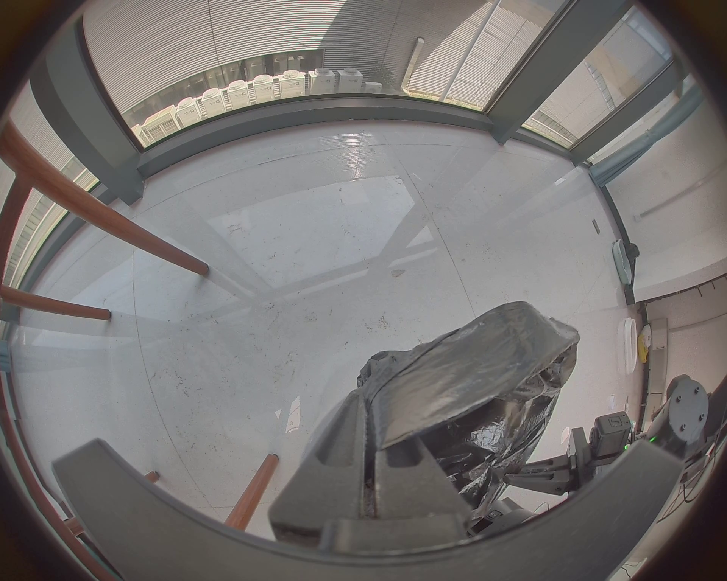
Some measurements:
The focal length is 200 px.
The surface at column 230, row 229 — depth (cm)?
About 38.9 cm.
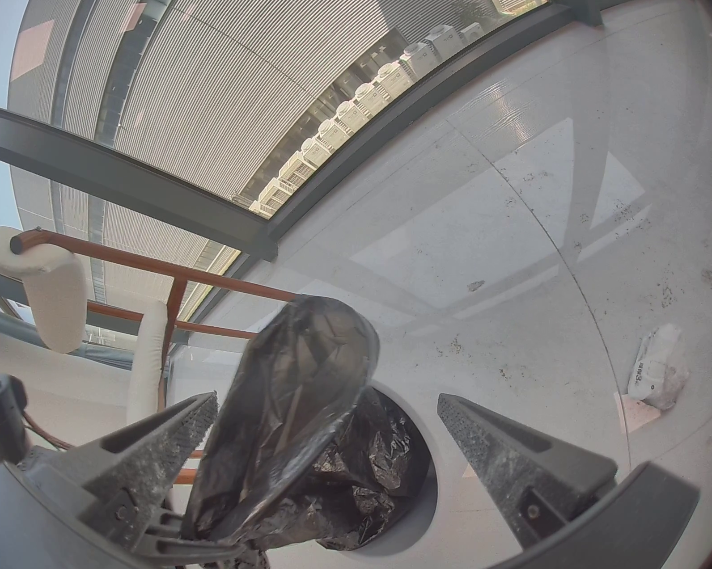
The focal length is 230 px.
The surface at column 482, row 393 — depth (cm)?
About 35.8 cm.
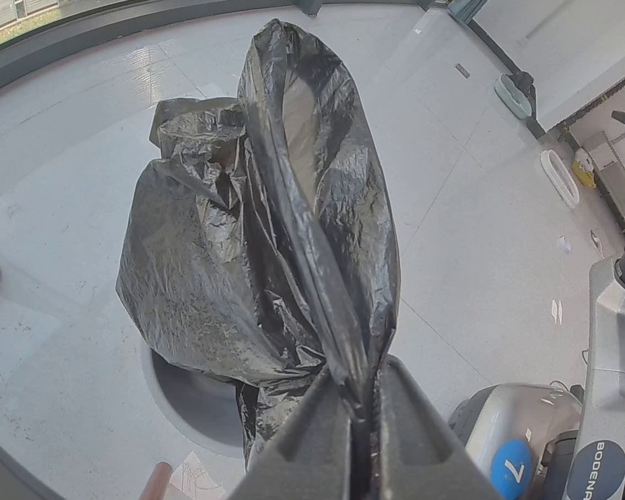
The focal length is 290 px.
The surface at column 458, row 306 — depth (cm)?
About 74.2 cm.
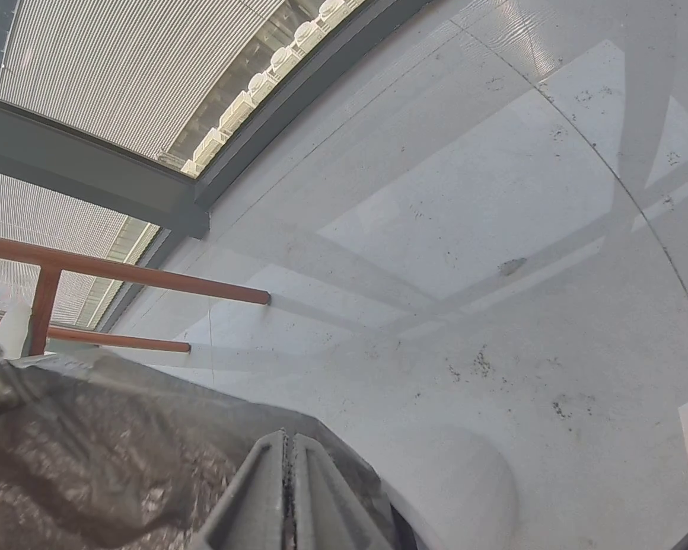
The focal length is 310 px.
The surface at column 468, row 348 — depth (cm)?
About 35.6 cm.
